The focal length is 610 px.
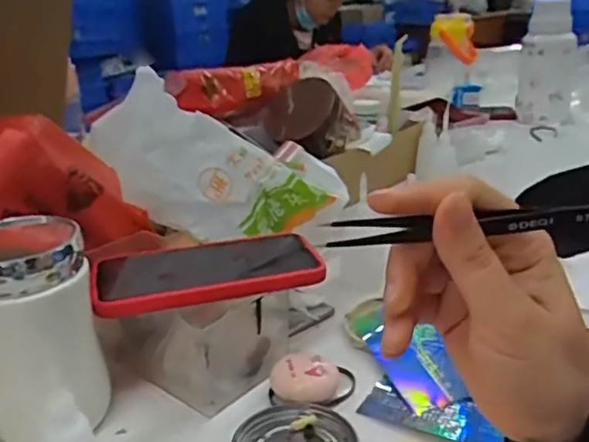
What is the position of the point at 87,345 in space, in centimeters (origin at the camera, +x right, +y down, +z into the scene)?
(-13.7, 8.3, 40.7)

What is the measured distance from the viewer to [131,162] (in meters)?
0.532

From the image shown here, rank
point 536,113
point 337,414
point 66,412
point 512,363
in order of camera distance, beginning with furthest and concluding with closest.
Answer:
point 536,113 > point 337,414 > point 66,412 > point 512,363

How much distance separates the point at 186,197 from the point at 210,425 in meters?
0.218

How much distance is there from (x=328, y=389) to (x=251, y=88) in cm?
52.5

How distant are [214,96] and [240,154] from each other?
0.240 meters

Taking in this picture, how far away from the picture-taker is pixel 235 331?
445mm

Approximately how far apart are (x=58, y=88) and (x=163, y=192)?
0.163 m

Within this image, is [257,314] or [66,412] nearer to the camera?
[66,412]

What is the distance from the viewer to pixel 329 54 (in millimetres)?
1293

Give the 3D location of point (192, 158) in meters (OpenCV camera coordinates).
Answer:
(-0.093, -0.056, 0.555)

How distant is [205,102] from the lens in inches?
29.46

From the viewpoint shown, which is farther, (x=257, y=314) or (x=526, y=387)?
(x=257, y=314)

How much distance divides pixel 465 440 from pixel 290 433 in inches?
4.45

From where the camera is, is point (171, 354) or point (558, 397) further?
point (171, 354)

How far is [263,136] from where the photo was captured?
0.793m

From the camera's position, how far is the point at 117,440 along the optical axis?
408 mm

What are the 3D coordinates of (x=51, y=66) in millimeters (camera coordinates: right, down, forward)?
(-219, -139, 553)

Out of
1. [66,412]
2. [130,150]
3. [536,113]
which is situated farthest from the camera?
[536,113]

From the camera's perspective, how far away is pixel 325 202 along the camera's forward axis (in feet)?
1.972

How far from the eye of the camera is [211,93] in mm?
757

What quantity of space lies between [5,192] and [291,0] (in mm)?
1406

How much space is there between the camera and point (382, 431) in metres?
0.408
